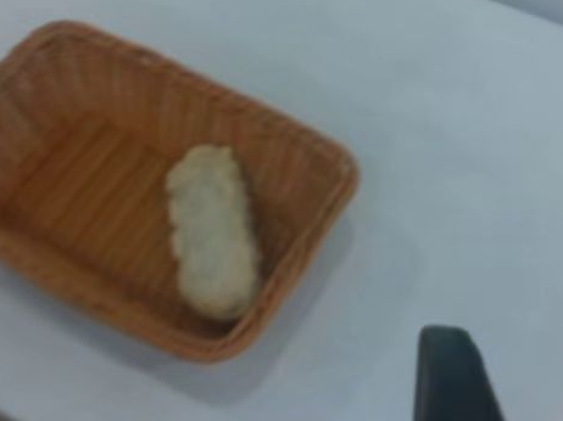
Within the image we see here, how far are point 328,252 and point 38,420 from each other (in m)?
0.249

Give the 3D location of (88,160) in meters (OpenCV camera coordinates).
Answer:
(-0.164, -0.043, 0.630)

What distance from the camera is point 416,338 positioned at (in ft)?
1.868

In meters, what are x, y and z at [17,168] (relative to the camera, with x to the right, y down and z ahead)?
(-0.217, -0.035, 0.614)

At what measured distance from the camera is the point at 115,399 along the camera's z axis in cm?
53.6

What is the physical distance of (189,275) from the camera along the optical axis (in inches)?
21.05

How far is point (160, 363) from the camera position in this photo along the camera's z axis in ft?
1.808

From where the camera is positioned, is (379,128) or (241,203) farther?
(379,128)

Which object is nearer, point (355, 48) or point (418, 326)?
point (418, 326)

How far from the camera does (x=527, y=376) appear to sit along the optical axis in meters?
0.559

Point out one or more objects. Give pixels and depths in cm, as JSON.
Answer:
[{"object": "basket", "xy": [105, 190], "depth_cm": 61.5}]

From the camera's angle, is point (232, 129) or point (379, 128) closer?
point (232, 129)

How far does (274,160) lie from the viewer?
58.7 cm

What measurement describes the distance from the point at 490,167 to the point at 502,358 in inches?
6.91

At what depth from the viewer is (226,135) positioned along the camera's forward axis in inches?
23.57

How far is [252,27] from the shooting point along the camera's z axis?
0.724 m

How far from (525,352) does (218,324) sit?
0.766 ft

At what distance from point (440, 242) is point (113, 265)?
0.265 meters
